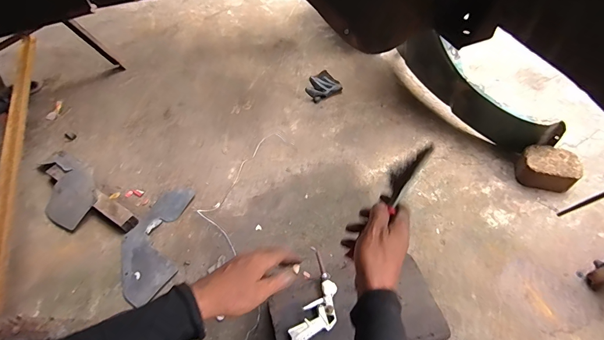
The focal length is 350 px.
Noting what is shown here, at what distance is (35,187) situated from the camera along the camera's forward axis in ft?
3.238

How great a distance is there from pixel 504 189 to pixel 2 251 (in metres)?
1.234

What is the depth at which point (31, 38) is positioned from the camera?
3.746 feet

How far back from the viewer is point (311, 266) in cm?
88.8

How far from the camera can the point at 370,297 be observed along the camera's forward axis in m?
0.390

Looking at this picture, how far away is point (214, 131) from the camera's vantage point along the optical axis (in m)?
1.139

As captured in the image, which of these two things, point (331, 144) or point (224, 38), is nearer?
point (331, 144)

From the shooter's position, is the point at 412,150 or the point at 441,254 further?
the point at 412,150

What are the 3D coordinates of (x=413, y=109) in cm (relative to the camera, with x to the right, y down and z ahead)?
(38.0, -20.5, 119.1)

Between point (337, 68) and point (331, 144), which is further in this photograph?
point (337, 68)

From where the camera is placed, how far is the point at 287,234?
0.939 m

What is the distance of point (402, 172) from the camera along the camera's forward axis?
48.3 cm

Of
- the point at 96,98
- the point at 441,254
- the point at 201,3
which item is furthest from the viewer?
the point at 201,3

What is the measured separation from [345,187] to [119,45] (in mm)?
1063

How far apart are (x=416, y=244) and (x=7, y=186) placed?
0.998 meters

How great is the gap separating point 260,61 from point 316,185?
1.965 feet

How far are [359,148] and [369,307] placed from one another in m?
0.757

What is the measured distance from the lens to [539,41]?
45.6cm

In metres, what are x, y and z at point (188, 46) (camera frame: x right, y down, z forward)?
(-0.458, -0.495, 1.408)

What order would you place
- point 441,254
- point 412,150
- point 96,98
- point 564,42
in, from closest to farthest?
1. point 564,42
2. point 441,254
3. point 412,150
4. point 96,98

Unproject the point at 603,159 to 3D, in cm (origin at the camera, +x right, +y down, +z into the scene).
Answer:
(89.3, -3.0, 103.7)

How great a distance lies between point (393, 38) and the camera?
501 millimetres

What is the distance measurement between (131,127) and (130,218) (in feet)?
1.183
